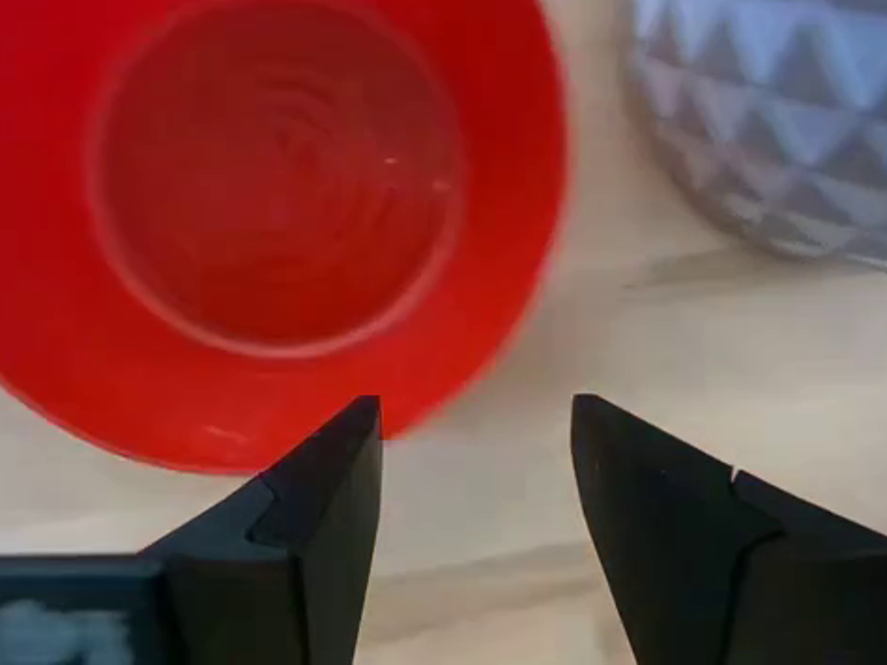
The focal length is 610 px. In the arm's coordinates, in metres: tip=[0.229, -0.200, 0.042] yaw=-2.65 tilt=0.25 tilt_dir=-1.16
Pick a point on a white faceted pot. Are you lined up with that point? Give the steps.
White faceted pot: pixel (850, 120)
Where the gripper would land: (468, 370)
Gap right in the picture ≈ 0.052 m
Gap up in the picture ≈ 0.050 m
Picture right, in the arm's axes = (cos(yaw), sin(yaw)) = (cos(-2.65), sin(-2.65)) = (-0.882, -0.472)
Picture up, in the arm's axes = (-sin(yaw), cos(yaw)) = (0.472, -0.882)
Move = gap right × picture right + gap up × picture up = 0.052 × (-0.882, -0.472) + 0.050 × (0.472, -0.882) = (-0.022, -0.069) m
Goal = tip + move = (0.229, -0.200) + (-0.022, -0.069) = (0.207, -0.269) m
Distance to move = √((-0.022)² + (-0.069)²) = 0.072 m
Lined up (within 0.02 m)? 0.072 ≥ 0.02, so no
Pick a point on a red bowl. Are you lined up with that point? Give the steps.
Red bowl: pixel (221, 214)
Where the gripper would land: (468, 370)
Gap right in the picture ≈ -0.062 m
Gap up in the picture ≈ 0.040 m
Picture right, in the arm's axes = (cos(yaw), sin(yaw)) = (cos(-2.65), sin(-2.65)) = (-0.882, -0.472)
Picture up, in the arm's axes = (-sin(yaw), cos(yaw)) = (0.472, -0.882)
Move = gap right × picture right + gap up × picture up = -0.062 × (-0.882, -0.472) + 0.040 × (0.472, -0.882) = (0.074, -0.006) m
Goal = tip + move = (0.229, -0.200) + (0.074, -0.006) = (0.303, -0.206) m
Distance to move = √(0.074² + (-0.006)²) = 0.074 m
Lined up (within 0.02 m)? 0.074 ≥ 0.02, so no
